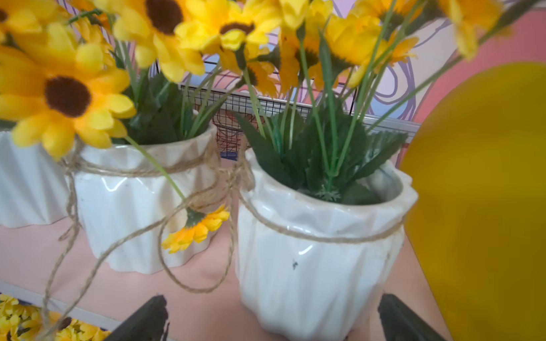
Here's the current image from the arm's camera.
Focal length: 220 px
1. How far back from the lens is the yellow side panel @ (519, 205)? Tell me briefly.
Approximately 10.5 cm.
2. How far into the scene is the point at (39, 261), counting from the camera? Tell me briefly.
14.2 cm from the camera.
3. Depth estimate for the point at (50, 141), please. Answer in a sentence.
The camera is 7.1 cm from the point at (50, 141).
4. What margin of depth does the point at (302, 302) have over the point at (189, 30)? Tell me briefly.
2.1 cm farther.
